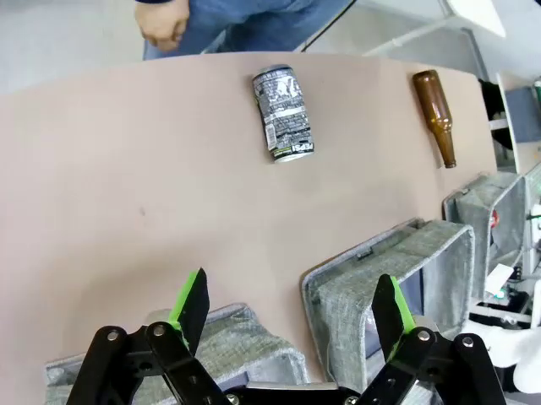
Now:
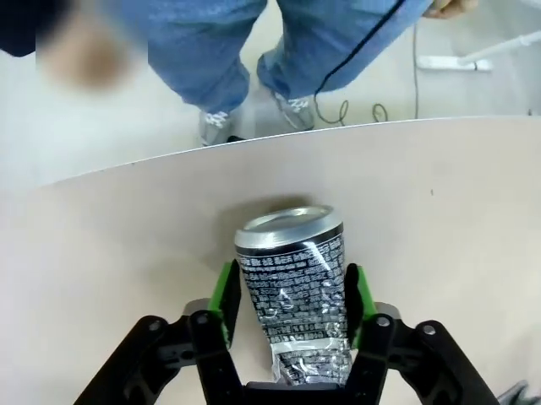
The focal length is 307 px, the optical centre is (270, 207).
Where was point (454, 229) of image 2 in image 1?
[336, 98]
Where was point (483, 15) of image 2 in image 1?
[366, 29]
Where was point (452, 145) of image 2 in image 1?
[329, 64]
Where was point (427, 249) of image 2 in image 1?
[325, 104]
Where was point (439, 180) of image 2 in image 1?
[325, 76]
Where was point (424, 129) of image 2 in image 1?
[316, 57]
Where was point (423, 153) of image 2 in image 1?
[317, 65]
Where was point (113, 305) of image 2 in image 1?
[191, 116]
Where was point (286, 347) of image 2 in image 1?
[279, 113]
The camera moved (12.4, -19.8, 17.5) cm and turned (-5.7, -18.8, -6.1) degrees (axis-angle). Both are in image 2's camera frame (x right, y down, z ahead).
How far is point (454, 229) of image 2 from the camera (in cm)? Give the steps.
Match in image 1: (336, 98)
Lens distortion: too large to triangulate
Depth by eye ≈ 18.2 cm
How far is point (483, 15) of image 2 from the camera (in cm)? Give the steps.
Match in image 1: (366, 29)
Lens distortion: too large to triangulate
Depth by eye ≈ 107.3 cm
